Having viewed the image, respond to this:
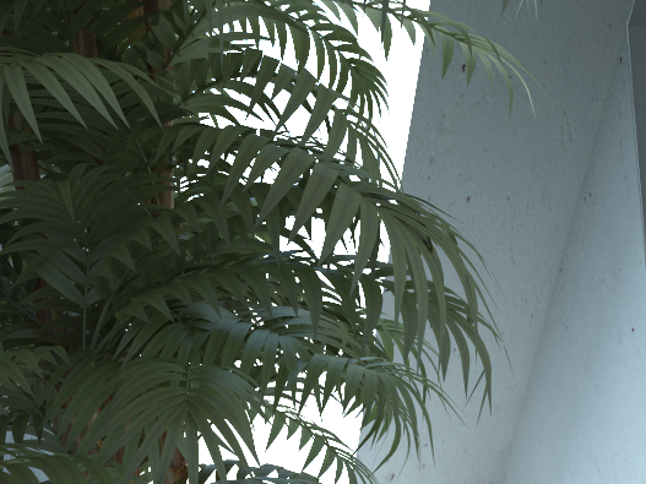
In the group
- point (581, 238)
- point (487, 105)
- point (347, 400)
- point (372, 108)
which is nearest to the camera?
point (347, 400)

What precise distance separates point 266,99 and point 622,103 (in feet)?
4.66

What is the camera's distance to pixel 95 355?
99cm

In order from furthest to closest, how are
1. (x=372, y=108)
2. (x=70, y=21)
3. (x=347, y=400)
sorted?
1. (x=372, y=108)
2. (x=70, y=21)
3. (x=347, y=400)

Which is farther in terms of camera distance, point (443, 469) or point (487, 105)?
point (443, 469)

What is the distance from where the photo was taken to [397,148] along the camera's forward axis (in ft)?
7.76

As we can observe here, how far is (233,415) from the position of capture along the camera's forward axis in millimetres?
780

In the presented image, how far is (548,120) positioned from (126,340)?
63.1 inches

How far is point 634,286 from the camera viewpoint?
2.32 m

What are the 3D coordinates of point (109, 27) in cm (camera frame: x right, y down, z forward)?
(-22, -22, 111)

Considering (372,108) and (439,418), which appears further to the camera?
(439,418)

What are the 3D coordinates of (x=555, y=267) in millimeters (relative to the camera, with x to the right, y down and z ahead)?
(551, 63, 2620)

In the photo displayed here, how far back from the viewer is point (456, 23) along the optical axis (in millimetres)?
1272

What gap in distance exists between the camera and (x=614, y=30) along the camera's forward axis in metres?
2.31

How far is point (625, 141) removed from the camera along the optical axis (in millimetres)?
2330

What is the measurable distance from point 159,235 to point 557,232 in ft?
5.75

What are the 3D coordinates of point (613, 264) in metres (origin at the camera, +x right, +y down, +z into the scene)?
(0.63, 0.05, 2.40)

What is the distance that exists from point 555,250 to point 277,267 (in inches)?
71.8

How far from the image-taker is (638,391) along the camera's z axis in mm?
2329

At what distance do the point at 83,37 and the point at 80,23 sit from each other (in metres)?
0.01

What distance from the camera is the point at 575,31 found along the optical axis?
2286 millimetres

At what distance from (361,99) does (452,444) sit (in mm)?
1666

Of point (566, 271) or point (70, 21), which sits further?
point (566, 271)
